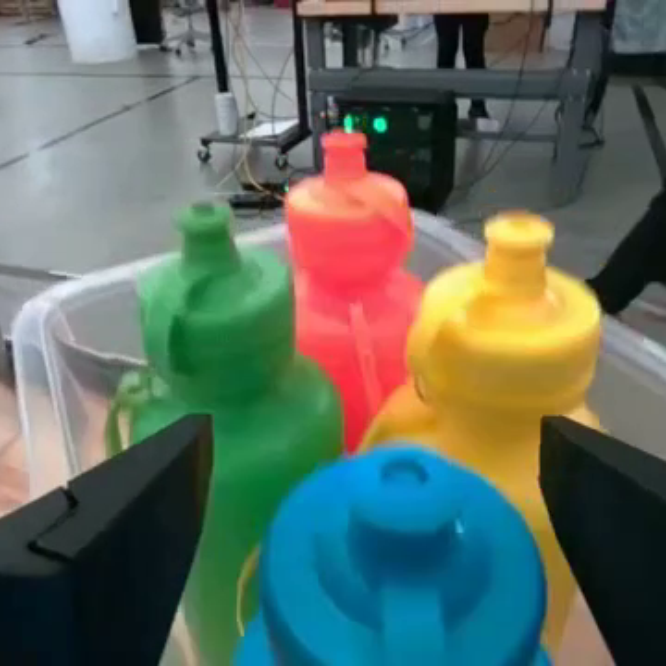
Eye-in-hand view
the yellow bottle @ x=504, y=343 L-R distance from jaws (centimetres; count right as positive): 3.3
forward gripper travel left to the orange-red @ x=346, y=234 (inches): 4.2
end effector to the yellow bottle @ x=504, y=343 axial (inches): 1.5
